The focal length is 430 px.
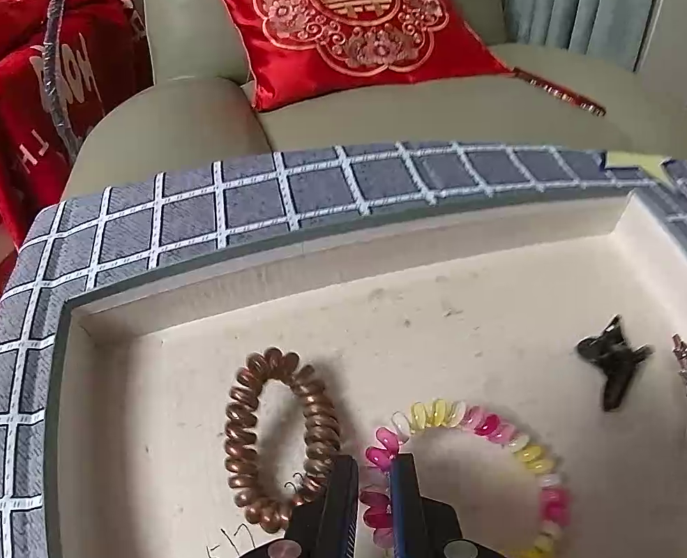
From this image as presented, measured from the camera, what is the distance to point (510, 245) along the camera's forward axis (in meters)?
0.206

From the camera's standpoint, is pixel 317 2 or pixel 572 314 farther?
pixel 317 2

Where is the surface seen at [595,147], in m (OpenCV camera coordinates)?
(0.317, -0.185, 0.472)

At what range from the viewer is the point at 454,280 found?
0.637ft

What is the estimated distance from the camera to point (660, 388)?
0.151 m

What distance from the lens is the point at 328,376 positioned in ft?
0.529

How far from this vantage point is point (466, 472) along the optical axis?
132mm

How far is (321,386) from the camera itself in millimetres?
151

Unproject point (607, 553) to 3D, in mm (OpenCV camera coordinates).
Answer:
(93, 92, 107)

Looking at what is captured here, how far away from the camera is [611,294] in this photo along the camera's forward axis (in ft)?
0.623

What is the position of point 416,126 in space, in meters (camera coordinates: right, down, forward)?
(0.085, -0.191, 0.506)

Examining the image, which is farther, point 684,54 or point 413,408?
point 684,54

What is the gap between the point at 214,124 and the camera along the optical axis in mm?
474

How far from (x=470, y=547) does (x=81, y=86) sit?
995 millimetres

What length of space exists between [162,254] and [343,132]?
34.9cm

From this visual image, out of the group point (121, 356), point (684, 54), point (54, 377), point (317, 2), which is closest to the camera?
point (54, 377)

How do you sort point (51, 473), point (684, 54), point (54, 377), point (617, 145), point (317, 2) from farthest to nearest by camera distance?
point (684, 54) > point (317, 2) > point (617, 145) > point (54, 377) > point (51, 473)

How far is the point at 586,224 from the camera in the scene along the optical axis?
0.210 metres

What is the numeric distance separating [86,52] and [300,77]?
588mm

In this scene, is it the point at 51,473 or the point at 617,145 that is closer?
the point at 51,473

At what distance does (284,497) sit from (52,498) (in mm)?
80

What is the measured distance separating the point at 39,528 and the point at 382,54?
0.670 meters

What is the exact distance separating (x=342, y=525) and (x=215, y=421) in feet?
0.271
